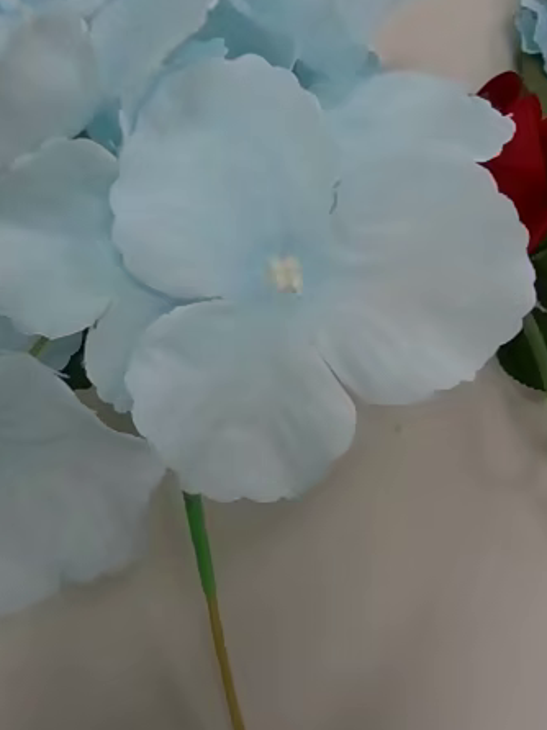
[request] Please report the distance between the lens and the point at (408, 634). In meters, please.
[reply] It's 0.227 m away.
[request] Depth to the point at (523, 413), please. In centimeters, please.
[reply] 28.1 cm, roughly.
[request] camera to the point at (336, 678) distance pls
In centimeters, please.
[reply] I'd estimate 20.8 cm.
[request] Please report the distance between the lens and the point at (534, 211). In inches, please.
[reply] Estimated at 8.4 in.
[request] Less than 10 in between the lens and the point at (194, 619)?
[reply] yes
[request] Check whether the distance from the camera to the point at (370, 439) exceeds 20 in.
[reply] no
